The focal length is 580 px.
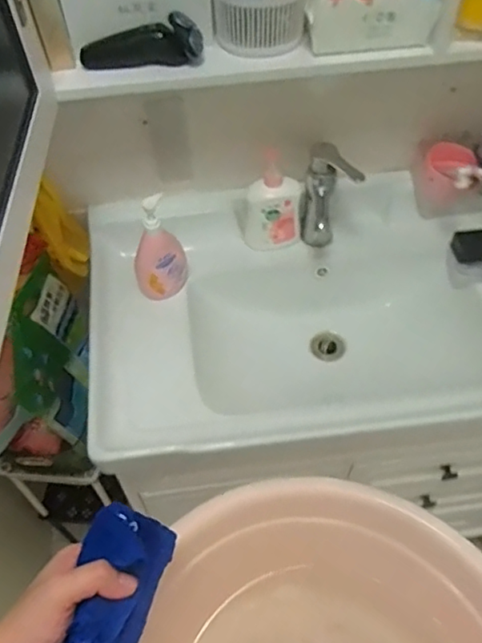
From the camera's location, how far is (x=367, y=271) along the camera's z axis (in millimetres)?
1062

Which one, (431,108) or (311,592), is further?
(431,108)

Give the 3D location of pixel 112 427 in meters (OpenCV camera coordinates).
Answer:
(-0.182, 0.149, 0.808)

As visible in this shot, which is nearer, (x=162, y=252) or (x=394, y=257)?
(x=162, y=252)

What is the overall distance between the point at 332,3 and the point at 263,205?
0.34m

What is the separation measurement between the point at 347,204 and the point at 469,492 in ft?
2.06

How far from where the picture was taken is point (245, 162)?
97.7cm

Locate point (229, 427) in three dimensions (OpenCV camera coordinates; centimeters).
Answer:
(-1.8, 15.5, 84.3)

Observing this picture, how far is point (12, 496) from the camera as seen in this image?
105.2cm

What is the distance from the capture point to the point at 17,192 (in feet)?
1.91

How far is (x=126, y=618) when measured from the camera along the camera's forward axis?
407mm

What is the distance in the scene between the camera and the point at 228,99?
0.87 metres

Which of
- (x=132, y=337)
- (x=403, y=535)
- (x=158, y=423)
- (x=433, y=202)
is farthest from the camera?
(x=433, y=202)

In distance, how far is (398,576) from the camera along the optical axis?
56.3 cm

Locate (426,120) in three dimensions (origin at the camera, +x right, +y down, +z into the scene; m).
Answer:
(0.315, -0.342, 0.987)

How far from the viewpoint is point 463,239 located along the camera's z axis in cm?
99.6

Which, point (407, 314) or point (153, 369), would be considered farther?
point (407, 314)

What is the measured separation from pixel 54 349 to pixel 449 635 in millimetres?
748

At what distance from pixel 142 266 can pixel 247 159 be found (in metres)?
0.26

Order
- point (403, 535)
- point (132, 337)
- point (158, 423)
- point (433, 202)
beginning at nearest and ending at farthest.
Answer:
1. point (403, 535)
2. point (158, 423)
3. point (132, 337)
4. point (433, 202)

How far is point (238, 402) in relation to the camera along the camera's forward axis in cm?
110.1

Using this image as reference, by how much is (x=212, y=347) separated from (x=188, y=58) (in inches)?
20.32

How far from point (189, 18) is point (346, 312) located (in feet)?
1.88
